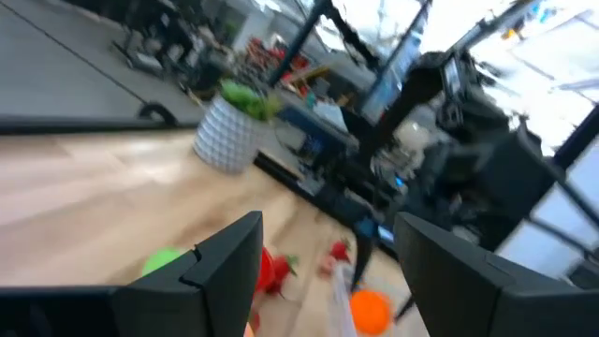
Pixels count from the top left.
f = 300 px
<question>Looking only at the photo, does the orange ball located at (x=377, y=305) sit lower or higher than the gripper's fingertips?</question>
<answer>lower</answer>
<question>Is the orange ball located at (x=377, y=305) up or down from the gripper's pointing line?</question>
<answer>down</answer>
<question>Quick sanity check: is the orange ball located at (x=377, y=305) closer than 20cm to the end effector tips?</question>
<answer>no</answer>
